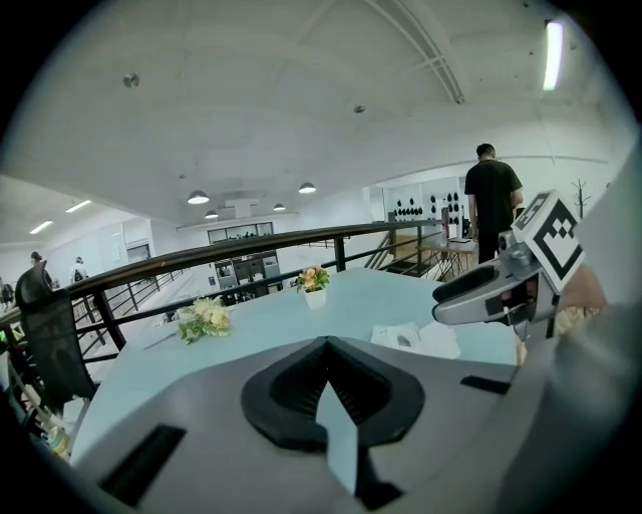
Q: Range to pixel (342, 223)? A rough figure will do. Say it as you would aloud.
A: Five hundred fourteen centimetres.
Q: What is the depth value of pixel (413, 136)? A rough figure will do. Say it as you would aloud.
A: Two hundred forty-three centimetres.
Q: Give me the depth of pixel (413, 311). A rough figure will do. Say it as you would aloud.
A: Forty centimetres.
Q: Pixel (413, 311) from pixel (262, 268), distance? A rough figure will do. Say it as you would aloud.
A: Seven hundred eighty-three centimetres.
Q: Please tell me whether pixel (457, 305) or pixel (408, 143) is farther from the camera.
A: Pixel (408, 143).
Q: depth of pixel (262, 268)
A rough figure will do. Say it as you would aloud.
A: Seven hundred forty-four centimetres.
